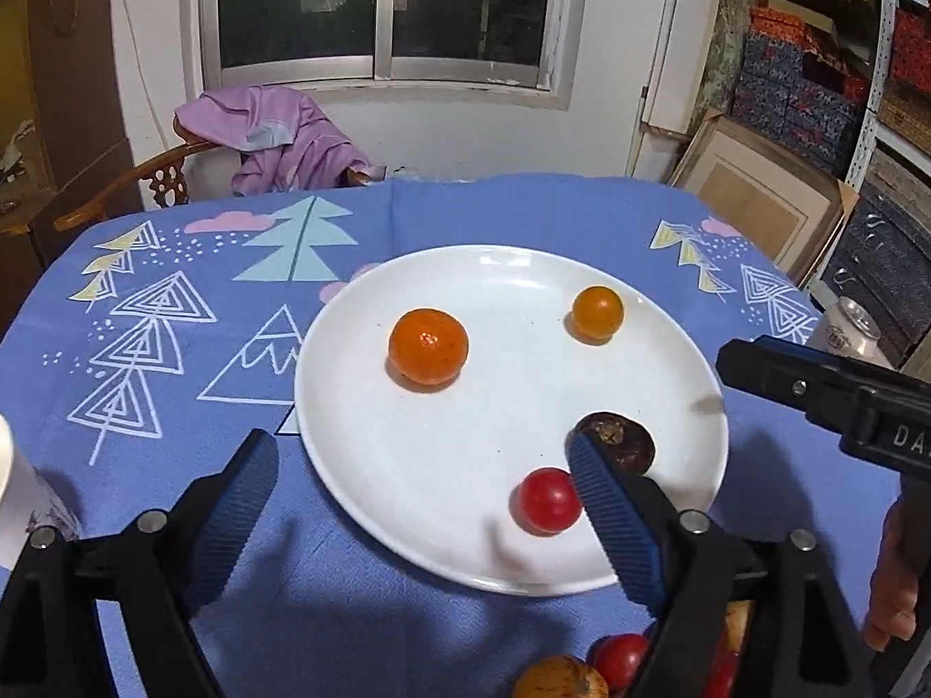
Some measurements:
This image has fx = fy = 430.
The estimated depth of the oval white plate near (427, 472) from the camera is 211 mm.
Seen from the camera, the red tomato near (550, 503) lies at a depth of 170 mm.
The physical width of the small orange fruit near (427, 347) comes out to 44 mm.
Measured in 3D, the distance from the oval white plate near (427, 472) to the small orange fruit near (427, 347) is 68 mm.
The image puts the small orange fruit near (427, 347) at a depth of 232 mm.
